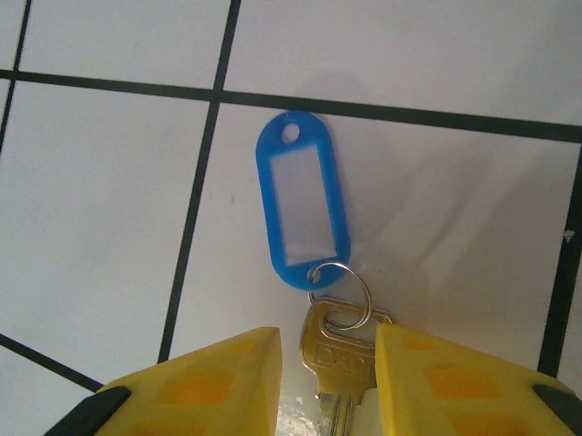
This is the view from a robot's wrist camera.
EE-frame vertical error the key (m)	0.009 down
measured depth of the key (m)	0.101
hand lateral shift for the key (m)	0.003 to the right
